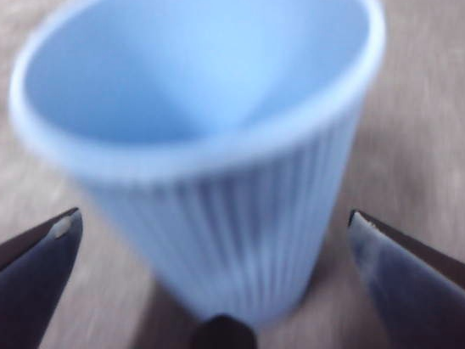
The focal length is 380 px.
Measured from the fingertips, the cup at (203,129) is 3 cm away.
